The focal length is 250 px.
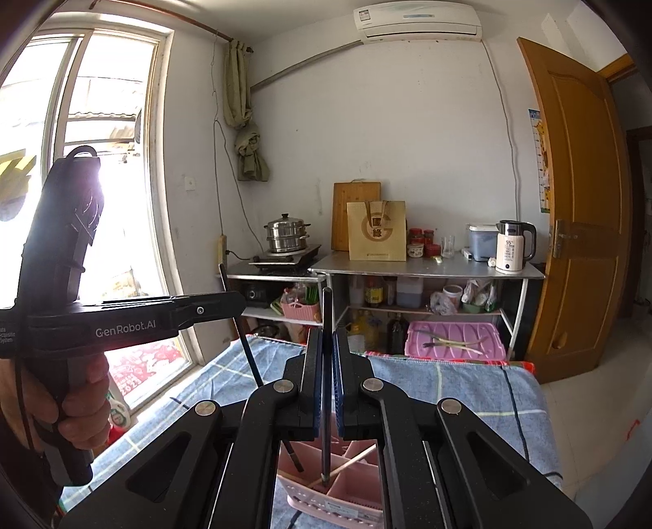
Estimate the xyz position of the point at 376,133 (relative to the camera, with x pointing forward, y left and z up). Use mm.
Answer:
(1363, -326, 869)

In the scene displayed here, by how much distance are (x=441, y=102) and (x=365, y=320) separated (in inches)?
58.86

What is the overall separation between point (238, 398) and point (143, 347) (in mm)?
2010

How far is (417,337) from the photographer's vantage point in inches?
49.38

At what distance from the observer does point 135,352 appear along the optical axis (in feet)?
5.522

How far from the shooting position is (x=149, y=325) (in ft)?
0.282

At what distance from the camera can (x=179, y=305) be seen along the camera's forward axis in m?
0.114

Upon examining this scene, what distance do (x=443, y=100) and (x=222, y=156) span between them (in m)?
1.455

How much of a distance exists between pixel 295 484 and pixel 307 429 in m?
0.213

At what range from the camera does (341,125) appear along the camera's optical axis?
1.421 metres

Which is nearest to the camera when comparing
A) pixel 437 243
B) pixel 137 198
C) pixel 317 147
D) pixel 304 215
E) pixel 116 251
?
pixel 437 243

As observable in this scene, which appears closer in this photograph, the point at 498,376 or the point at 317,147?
the point at 498,376

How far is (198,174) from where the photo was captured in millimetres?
1278

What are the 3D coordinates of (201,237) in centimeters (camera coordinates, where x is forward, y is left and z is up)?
(135.5, 73.0, 21.7)

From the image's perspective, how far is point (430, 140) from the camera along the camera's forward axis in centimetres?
125.5

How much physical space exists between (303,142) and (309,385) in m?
1.738

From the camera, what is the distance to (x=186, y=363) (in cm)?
143.0

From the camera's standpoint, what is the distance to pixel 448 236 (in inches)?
54.02

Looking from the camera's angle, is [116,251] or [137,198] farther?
[116,251]

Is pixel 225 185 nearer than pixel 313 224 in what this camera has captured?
Yes

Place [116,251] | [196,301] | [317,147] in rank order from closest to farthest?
[196,301] → [317,147] → [116,251]

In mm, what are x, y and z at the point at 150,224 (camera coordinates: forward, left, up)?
(1151, 982, 278)

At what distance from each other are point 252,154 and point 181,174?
0.586 meters
